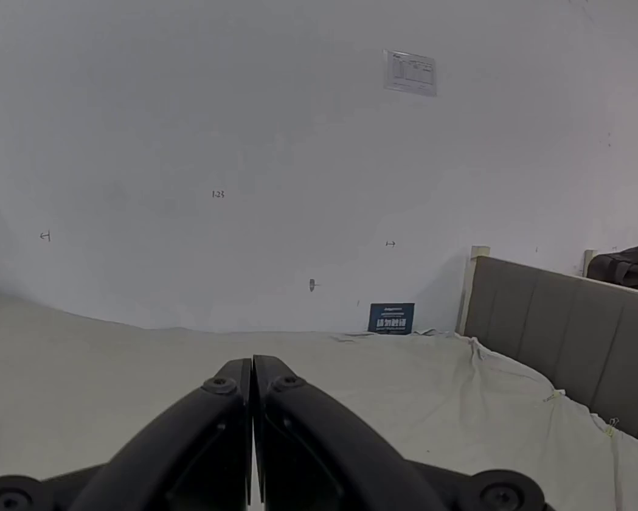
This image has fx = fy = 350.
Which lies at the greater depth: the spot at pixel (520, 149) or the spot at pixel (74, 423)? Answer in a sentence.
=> Looking at the spot at pixel (520, 149) and the spot at pixel (74, 423), the one further back is the spot at pixel (520, 149).
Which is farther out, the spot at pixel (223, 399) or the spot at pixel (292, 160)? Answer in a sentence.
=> Given the spot at pixel (223, 399) and the spot at pixel (292, 160), the farther one from the lens is the spot at pixel (292, 160).
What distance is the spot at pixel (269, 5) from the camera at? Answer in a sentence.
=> Measured from the camera, the spot at pixel (269, 5) is 102.2 centimetres away.
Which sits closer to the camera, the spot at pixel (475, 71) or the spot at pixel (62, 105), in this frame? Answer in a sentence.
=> Measured from the camera, the closer of the spot at pixel (475, 71) and the spot at pixel (62, 105) is the spot at pixel (62, 105).
